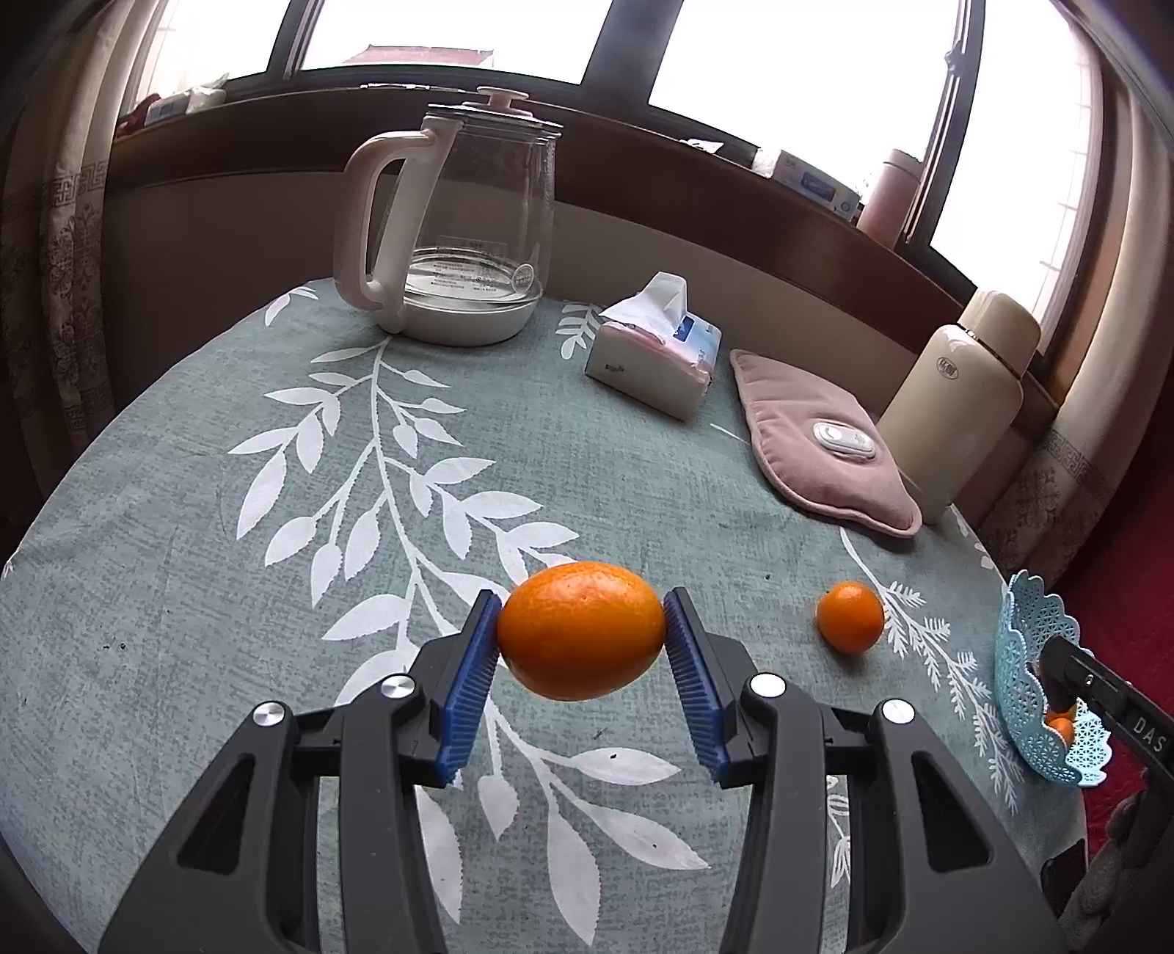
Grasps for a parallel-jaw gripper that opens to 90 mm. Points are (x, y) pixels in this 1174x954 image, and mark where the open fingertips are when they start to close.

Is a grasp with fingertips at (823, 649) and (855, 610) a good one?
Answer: Yes

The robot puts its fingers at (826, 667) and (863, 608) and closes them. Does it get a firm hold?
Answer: Yes

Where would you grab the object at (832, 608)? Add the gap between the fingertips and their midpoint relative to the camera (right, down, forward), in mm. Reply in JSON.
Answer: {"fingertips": [[809, 576], [872, 682]], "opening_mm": 75, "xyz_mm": [145, 81, 215]}

